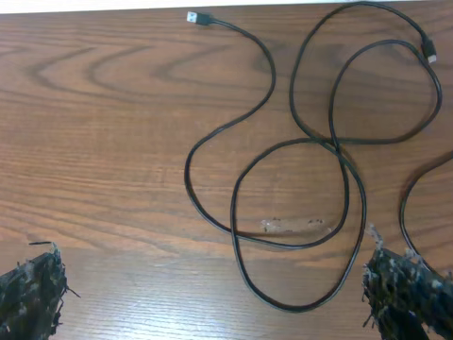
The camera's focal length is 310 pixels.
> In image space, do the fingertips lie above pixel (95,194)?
no
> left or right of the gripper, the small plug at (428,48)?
right
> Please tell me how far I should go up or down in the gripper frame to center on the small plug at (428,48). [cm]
up 5.0
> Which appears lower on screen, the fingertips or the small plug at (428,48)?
the fingertips
